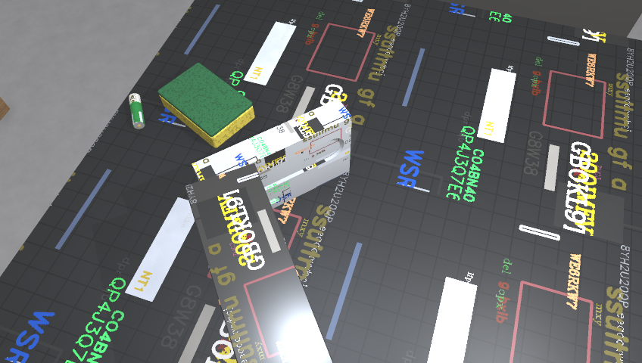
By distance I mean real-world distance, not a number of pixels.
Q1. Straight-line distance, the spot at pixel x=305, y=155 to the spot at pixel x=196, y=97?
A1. 18 cm

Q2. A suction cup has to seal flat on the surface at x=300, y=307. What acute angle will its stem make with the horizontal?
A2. 90°

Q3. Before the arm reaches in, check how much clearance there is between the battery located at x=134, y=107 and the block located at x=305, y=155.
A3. 16 cm

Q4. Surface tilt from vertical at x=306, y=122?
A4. 90°

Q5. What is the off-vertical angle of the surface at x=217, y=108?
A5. 90°

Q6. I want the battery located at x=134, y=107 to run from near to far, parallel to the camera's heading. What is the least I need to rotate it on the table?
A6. 16°

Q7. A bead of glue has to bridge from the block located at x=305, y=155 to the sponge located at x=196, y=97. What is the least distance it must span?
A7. 8 cm

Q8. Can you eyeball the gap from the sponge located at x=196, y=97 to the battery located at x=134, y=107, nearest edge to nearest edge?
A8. 3 cm

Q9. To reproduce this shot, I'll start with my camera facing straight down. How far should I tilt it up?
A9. 32°

